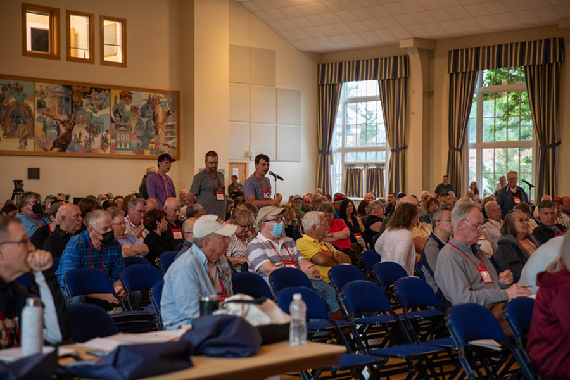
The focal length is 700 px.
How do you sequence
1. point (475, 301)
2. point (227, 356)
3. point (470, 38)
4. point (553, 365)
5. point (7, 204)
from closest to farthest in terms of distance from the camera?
point (227, 356), point (553, 365), point (475, 301), point (7, 204), point (470, 38)

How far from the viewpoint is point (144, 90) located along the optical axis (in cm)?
1664

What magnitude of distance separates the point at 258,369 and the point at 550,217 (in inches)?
229

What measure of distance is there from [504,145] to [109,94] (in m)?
9.86

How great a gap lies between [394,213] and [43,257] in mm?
4435

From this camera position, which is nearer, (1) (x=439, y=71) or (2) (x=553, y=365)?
(2) (x=553, y=365)

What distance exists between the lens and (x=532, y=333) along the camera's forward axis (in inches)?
147

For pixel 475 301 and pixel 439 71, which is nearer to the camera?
pixel 475 301

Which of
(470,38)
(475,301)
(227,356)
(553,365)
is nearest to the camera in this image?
(227,356)

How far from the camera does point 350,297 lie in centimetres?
482

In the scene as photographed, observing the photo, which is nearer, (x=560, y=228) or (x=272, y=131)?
(x=560, y=228)

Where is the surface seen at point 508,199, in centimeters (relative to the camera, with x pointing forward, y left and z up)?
(1346, -433, -18)

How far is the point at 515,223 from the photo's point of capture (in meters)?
6.32

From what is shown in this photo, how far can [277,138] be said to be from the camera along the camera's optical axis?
1947 centimetres

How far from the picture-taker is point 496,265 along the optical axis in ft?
21.2

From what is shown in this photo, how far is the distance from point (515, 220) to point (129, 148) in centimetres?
1175

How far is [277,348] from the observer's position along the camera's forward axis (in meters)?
2.95

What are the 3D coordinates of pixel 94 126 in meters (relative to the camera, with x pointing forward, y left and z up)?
(15.95, 4.36, 1.44)

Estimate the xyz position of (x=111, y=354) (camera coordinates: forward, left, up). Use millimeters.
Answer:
(2473, 615, -586)

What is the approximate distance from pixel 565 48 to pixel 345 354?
14.1m

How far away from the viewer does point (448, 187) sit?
56.3 feet

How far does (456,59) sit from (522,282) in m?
13.7

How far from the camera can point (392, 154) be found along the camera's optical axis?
61.9 ft
